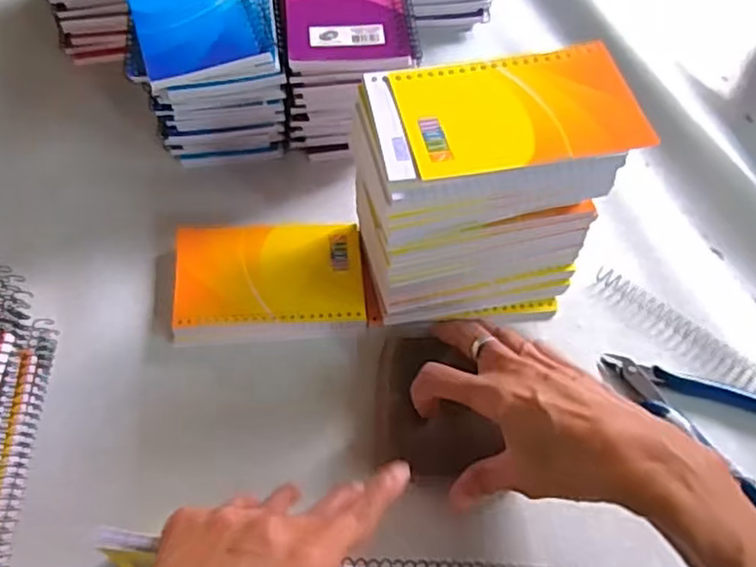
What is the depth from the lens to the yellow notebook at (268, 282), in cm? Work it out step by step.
Opposite edges: (171, 284), (363, 274)
Physical span across the view ≈ 13.5 cm
Span in pixels = √((363 − 171)² + (284 − 274)²) = 192 px
Focal length ≈ 680 px
Distance from the camera = focal length × physical span ÷ span in pixels = 680 × 13.5 ÷ 192 = 47.8 cm
